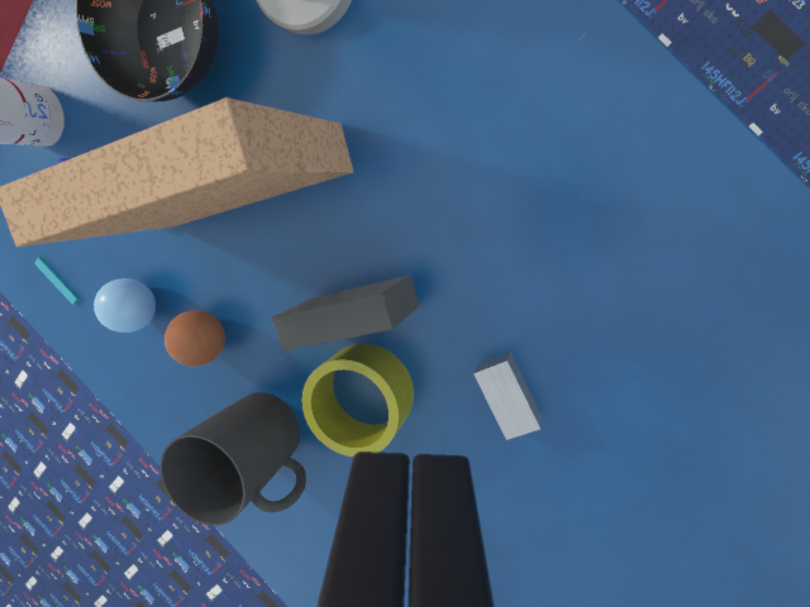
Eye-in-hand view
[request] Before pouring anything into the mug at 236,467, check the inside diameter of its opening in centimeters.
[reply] roughly 8 centimeters
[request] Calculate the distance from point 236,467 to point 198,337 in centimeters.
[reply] roughly 13 centimeters
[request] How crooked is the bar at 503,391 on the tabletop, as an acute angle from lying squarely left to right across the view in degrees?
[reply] roughly 62 deg
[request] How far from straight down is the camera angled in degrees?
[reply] roughly 22 deg
